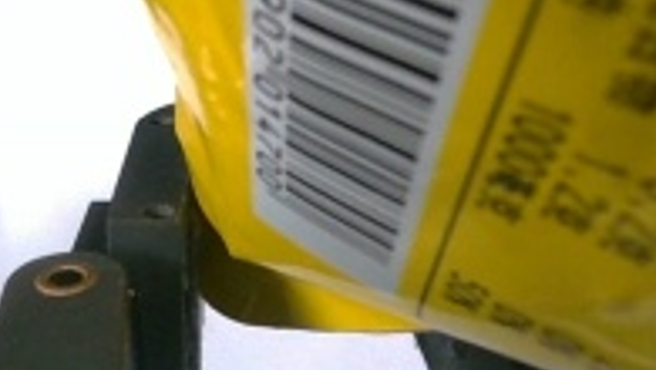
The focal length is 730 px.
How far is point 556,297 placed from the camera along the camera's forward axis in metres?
0.08

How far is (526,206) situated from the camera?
67 millimetres

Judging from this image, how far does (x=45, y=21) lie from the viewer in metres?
0.34

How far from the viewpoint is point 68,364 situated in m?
0.06

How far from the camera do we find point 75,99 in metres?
0.30

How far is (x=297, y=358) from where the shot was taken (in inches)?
8.42

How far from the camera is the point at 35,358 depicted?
0.199 ft

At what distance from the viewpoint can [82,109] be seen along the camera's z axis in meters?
0.29

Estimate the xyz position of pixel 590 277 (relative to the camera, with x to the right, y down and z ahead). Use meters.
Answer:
(0.024, 0.008, 0.071)

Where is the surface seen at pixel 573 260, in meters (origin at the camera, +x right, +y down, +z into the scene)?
(0.022, 0.007, 0.071)

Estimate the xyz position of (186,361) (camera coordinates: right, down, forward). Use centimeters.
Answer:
(-1.7, 2.1, 8.6)

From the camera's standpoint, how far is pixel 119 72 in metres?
0.30
